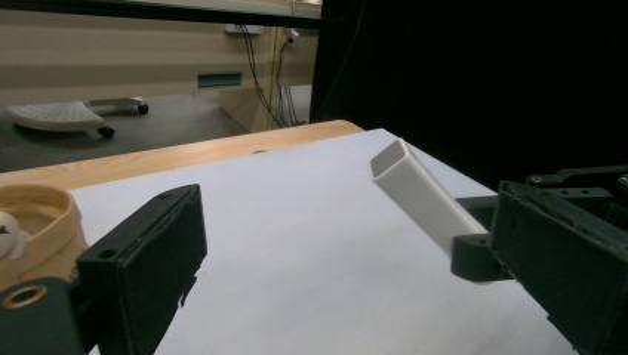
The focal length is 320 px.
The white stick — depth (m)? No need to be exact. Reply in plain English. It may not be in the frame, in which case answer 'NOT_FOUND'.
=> The z-distance from the camera to the white stick is 0.15 m.
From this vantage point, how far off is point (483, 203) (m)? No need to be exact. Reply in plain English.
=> Point (483, 203) is at a depth of 0.18 m.
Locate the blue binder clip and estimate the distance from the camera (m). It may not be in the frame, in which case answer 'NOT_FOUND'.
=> NOT_FOUND
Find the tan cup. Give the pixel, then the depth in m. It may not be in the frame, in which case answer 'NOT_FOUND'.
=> (34, 218), 0.23 m
